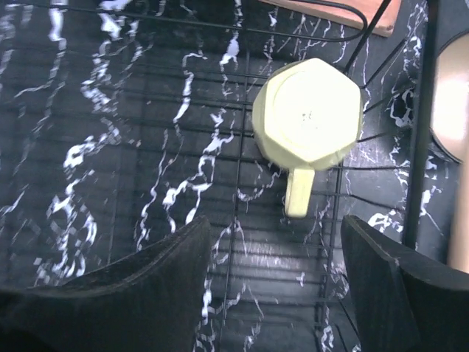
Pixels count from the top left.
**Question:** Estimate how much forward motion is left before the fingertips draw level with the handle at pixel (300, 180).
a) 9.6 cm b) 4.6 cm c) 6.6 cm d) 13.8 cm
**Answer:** c

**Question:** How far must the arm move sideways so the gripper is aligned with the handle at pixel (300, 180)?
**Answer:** 1.7 cm right

